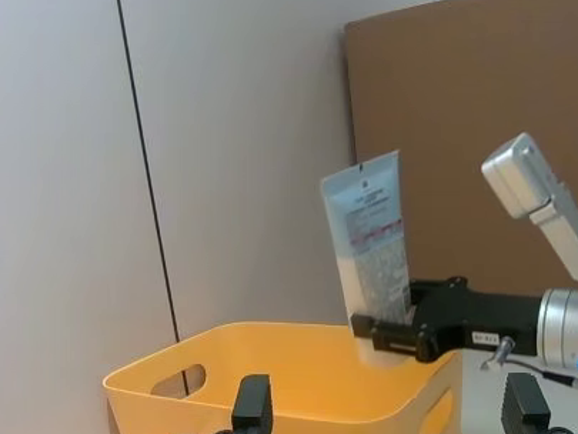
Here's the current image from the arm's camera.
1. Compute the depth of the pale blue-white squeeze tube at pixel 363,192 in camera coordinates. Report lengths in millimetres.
420
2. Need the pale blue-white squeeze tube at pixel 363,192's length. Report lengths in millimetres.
118
